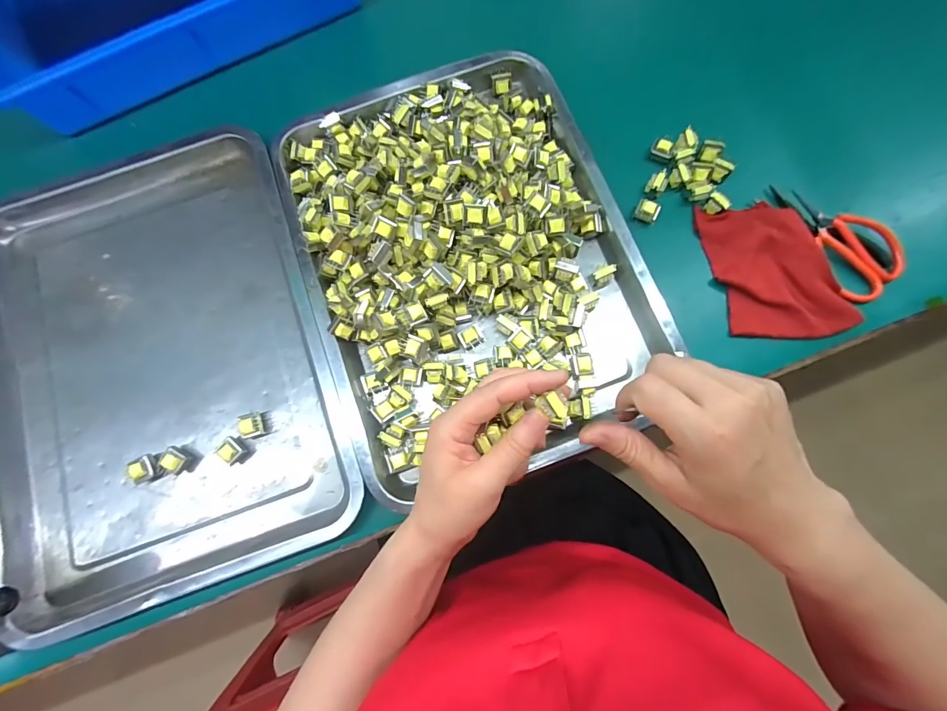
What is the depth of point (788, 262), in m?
0.35
